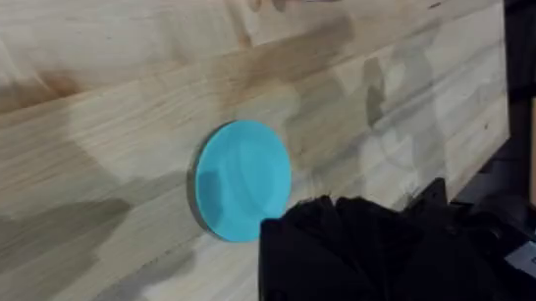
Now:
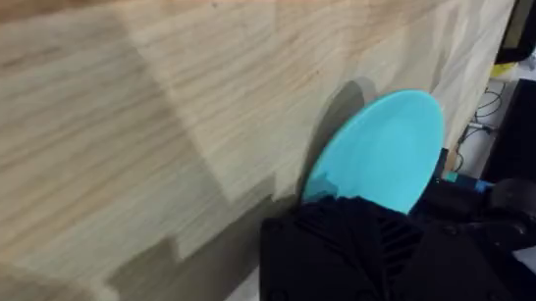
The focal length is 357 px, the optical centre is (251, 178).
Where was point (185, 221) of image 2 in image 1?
[100, 192]
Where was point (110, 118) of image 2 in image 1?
[50, 140]
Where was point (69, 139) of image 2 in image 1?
[32, 147]
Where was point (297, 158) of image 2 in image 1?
[189, 168]
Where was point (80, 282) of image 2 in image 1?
[42, 209]
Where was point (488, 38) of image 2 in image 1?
[463, 79]
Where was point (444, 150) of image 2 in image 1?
[439, 179]
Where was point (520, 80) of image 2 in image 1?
out of view
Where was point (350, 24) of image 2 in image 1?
[212, 91]
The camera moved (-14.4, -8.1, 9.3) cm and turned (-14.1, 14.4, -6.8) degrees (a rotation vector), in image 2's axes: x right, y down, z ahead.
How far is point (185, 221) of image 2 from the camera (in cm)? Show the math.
Same point in image 1: (100, 192)
Lens distortion: small
Corrected for the turn = (100, 192) rotated by (14.1, -14.4, 6.8) degrees = (-23, 70)
Parallax in x = -23 − 185 = -208 px
Pixels from centre = -23 − 251 = -274 px
Depth = (focal length × move right − pixels from centre × move ahead) ÷ parallax = (357 × (-14.4) − (-274) × 9.3) ÷ (-208) = (-5140.8 − (-2548.2)) ÷ (-208) = -2592.6 ÷ (-208) = 12.5 cm
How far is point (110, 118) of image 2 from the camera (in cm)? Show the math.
Same point in image 1: (50, 140)
Lens distortion: small
Corrected for the turn = (50, 140) rotated by (14.1, -14.4, 6.8) degrees = (-101, -11)
Parallax in x = -101 − 110 = -211 px
Pixels from centre = -101 − 251 = -352 px
Depth = (focal length × move right − pixels from centre × move ahead) ÷ parallax = (357 × (-14.4) − (-352) × 9.3) ÷ (-211) = (-5140.8 − (-3273.6)) ÷ (-211) = -1867.2 ÷ (-211) = 8.8 cm
